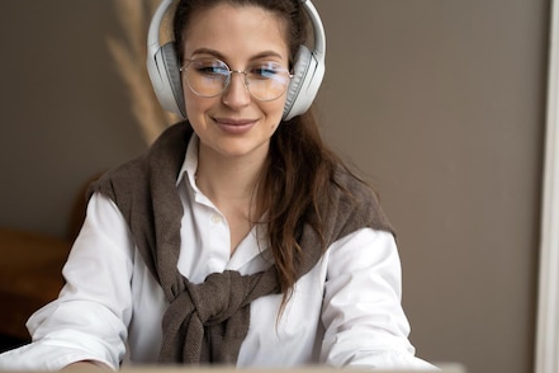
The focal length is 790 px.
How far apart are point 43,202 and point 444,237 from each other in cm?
208

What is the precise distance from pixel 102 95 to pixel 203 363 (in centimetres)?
256

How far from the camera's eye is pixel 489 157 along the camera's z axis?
2.73 metres

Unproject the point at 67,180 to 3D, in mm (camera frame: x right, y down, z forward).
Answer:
(-1022, -27, 3821)

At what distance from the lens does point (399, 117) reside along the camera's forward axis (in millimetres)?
2871

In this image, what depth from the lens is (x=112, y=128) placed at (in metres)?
3.63

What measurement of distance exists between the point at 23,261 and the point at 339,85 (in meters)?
1.45

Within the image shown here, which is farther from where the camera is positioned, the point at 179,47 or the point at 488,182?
the point at 488,182

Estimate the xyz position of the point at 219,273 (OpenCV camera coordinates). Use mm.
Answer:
(-99, 145, 1315)

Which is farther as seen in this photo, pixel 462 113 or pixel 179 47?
pixel 462 113

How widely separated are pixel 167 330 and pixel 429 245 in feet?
5.77

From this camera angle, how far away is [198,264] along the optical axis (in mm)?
1367

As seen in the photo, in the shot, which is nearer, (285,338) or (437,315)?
(285,338)

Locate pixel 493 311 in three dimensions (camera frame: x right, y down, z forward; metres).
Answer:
(0.76, 0.44, 2.79)

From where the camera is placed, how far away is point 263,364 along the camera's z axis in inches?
52.4

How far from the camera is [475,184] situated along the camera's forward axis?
2.76 meters

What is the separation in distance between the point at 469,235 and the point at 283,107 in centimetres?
167

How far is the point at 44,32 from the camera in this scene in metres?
3.82

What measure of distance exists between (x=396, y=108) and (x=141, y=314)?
173 centimetres

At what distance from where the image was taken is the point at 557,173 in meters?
2.61

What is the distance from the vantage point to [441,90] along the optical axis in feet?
9.12
